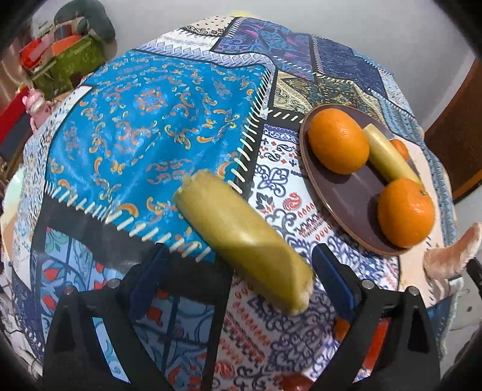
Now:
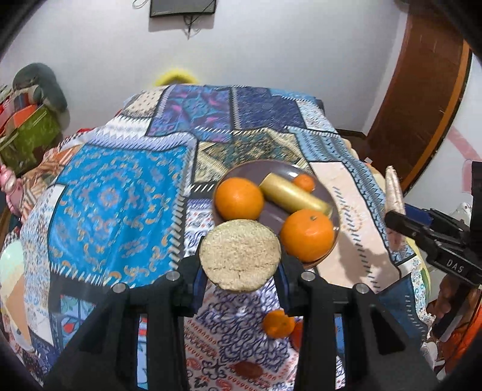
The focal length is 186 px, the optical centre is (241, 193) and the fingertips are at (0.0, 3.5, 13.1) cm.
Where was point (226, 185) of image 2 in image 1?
[328, 114]
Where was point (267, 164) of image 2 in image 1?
[362, 114]
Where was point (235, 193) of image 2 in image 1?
[343, 126]
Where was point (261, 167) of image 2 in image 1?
[354, 115]
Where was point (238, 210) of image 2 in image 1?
[343, 151]
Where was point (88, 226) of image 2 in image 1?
[108, 134]
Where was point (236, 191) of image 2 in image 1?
[344, 124]
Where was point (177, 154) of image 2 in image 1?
[253, 71]
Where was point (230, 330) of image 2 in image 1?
[293, 328]
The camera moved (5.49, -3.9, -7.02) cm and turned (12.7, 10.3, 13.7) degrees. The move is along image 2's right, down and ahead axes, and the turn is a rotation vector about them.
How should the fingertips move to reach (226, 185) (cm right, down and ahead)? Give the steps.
Same point in image 1: (328, 114)
Lens distortion: too large to triangulate
Estimated depth ≈ 22.8 cm
Right of the camera = (x - centre x) × depth / focal length = (226 - 241) × 22.8 / 186 = -1.8 cm
Down from the camera = (y - centre y) × depth / focal length = (185 - 193) × 22.8 / 186 = -1.0 cm
Offset = (right, down, depth) - fingertips = (-1.8, -1.0, 22.8) - (0.0, 3.5, 13.1) = (-1.8, -4.5, 9.7) cm
Would the fingertips close on that exact spot? no
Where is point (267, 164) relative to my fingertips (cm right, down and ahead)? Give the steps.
Same point in image 1: (362, 114)
Lens distortion: too large to triangulate
Estimated depth ≈ 32.1 cm
Right of the camera ≈ 4.6 cm
Down from the camera ≈ -5.2 cm
Offset = (right, down, depth) - fingertips = (4.6, -5.2, 32.1) - (0.0, 3.5, 13.1) = (4.6, -8.7, 19.0) cm
Would the fingertips close on that exact spot? no
